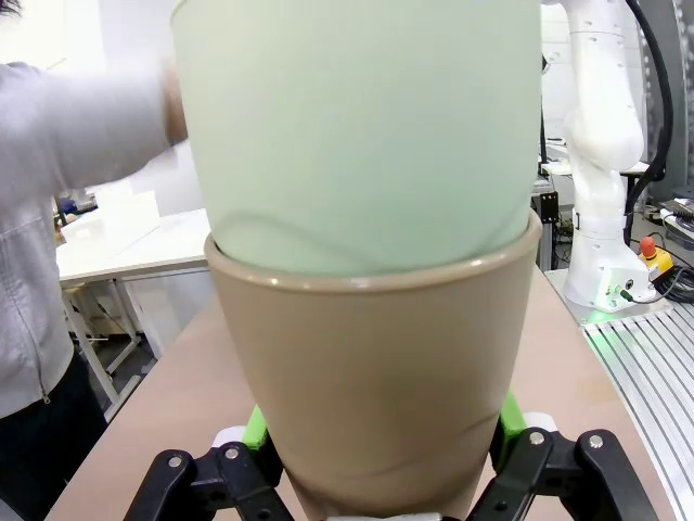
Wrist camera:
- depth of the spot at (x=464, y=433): 9.1 centimeters.
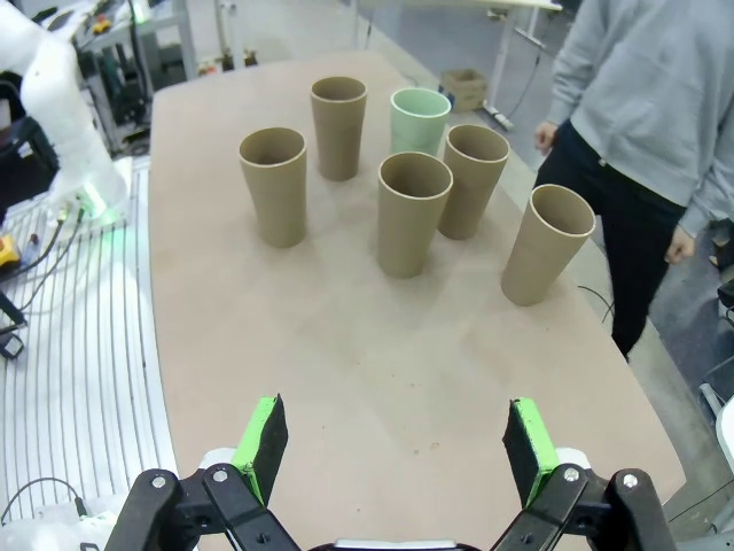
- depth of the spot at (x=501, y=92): 279.7 centimeters.
